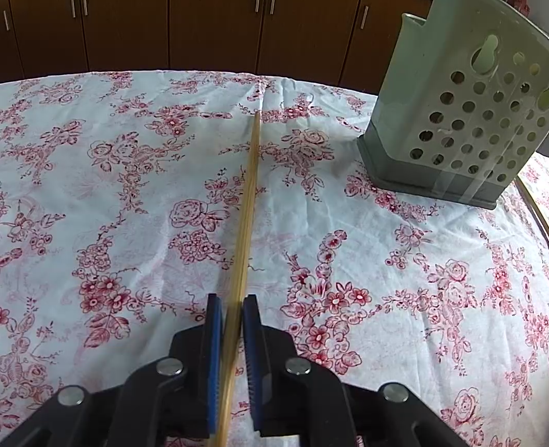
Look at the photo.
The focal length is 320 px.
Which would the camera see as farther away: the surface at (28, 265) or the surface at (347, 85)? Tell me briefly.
The surface at (347, 85).

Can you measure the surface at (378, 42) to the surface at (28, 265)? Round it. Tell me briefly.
Just about 145 centimetres.

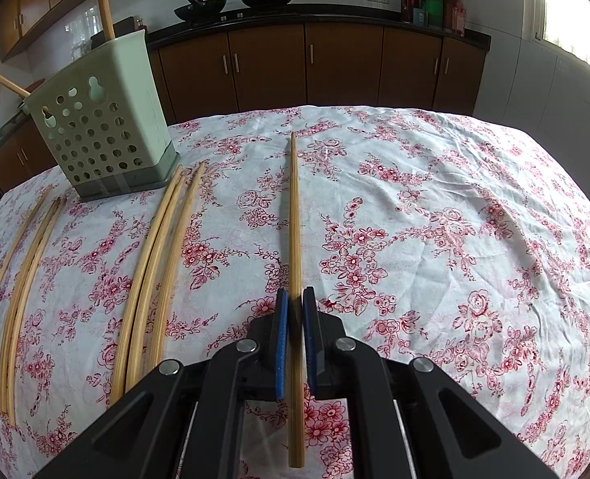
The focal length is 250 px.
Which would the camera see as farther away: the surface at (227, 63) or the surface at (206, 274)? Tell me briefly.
The surface at (227, 63).

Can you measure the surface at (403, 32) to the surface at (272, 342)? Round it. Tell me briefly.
Just about 151 centimetres.

